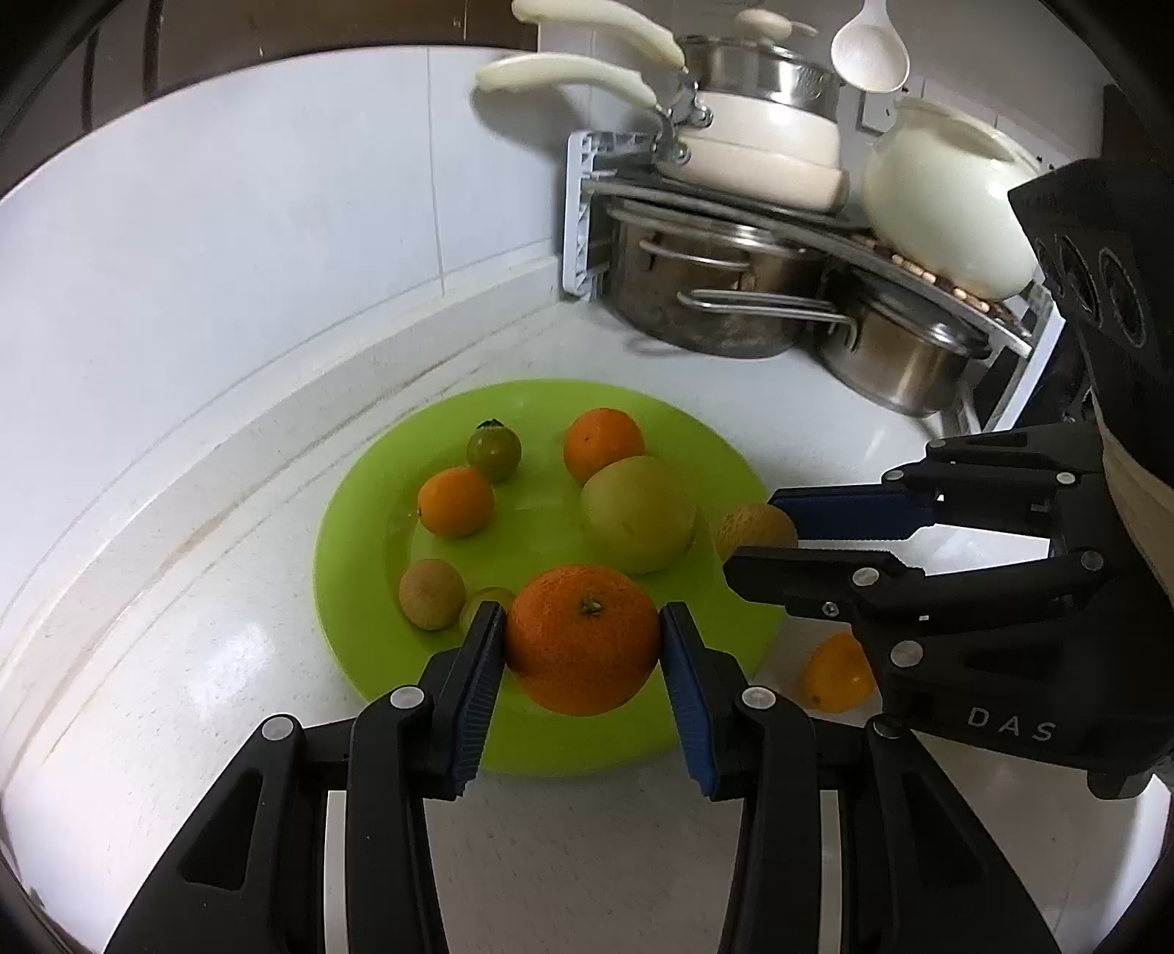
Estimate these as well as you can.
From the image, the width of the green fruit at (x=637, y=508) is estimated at 5 cm.
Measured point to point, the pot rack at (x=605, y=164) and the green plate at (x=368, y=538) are 35 cm apart.
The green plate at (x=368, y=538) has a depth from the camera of 20 cm.
